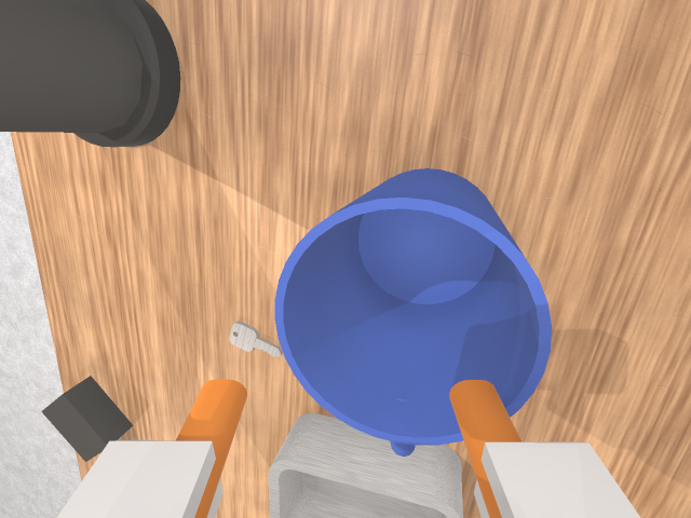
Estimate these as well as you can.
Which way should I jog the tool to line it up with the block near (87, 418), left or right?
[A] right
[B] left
B
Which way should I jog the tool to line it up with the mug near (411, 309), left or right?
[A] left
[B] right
B
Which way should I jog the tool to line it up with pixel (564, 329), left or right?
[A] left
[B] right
B
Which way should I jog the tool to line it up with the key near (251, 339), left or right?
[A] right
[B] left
B
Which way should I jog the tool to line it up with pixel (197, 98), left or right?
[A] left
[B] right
A
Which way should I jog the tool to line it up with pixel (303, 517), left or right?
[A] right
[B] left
B
